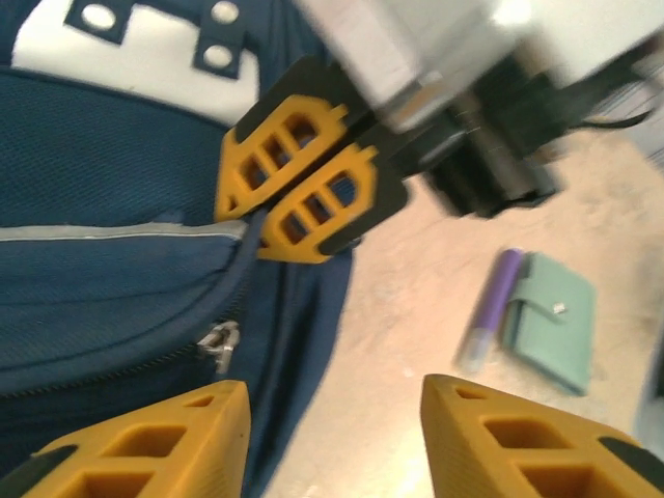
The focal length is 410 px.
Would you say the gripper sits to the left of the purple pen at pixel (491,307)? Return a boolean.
True
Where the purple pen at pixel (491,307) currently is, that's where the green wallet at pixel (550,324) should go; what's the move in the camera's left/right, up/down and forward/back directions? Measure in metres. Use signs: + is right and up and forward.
[-0.052, +0.015, -0.006]
